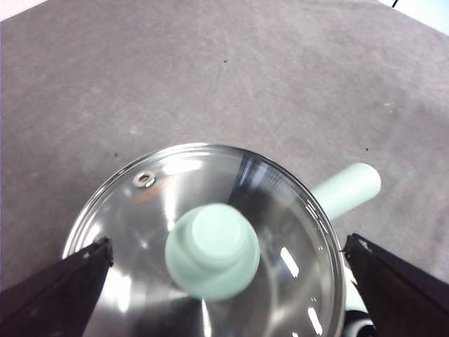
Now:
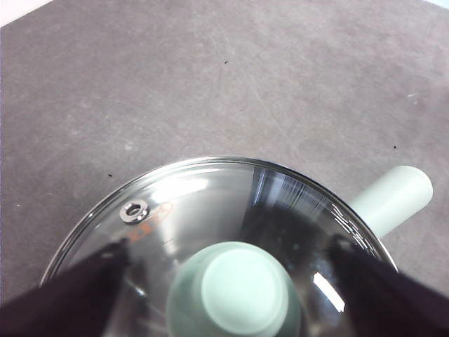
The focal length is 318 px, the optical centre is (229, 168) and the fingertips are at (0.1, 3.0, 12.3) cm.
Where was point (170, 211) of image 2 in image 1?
[171, 182]
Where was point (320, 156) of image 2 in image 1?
[300, 152]
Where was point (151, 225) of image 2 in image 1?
[156, 191]
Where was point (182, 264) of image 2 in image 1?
[177, 221]
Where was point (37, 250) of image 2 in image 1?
[50, 214]
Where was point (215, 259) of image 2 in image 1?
[204, 211]
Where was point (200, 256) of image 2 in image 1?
[192, 211]
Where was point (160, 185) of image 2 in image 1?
[165, 162]
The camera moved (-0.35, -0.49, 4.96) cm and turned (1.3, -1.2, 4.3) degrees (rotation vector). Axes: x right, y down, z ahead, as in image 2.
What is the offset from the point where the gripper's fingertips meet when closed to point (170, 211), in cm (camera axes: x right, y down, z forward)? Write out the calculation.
In image 1: (171, 182)
Lens distortion: small
With the camera's turn undone = (171, 182) rotated by (-1.3, 1.2, -4.3) degrees = (179, 193)
Shift in y = 193 − 211 = -18 px
Pixels from centre = 193 − 168 = 25 px
Depth = (focal length × move down − pixels from centre × move ahead) ÷ shift = (318 × (-0.49) − 25 × 4.96) ÷ (-18) = (-155.82 − 124) ÷ (-18) = -279.82 ÷ (-18) = 15.5 cm
Right of the camera = (x − centre x) × depth ÷ focal length = (170 − 229) × 15.5 ÷ 318 = -2.9 cm
Down from the camera = (y − centre y) × depth ÷ focal length = (211 − 168) × 15.5 ÷ 318 = 2.1 cm
Offset = (right, down, depth) − fingertips = (-2.9, 2.1, 15.5) − (0.1, 3.0, 12.3) = (-3.0, -0.9, 3.2) cm
Would closing now pinch that exact spot? no
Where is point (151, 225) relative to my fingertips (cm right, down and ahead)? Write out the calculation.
In image 1: (156, 191)
Lens distortion: small
With the camera's turn undone = (156, 191) rotated by (-1.3, 1.2, -4.3) degrees = (165, 203)
Shift in y = 203 − 225 = -22 px
Pixels from centre = 203 − 168 = 35 px
Depth = (focal length × move down − pixels from centre × move ahead) ÷ shift = (318 × (-0.49) − 35 × 4.96) ÷ (-22) = (-155.82 − 173.6) ÷ (-22) = -329.42 ÷ (-22) = 15.0 cm
Right of the camera = (x − centre x) × depth ÷ focal length = (151 − 229) × 15.0 ÷ 318 = -3.7 cm
Down from the camera = (y − centre y) × depth ÷ focal length = (225 − 168) × 15.0 ÷ 318 = 2.7 cm
Offset = (right, down, depth) − fingertips = (-3.7, 2.7, 15.0) − (0.1, 3.0, 12.3) = (-3.8, -0.3, 2.7) cm
Would closing now pinch that exact spot? no
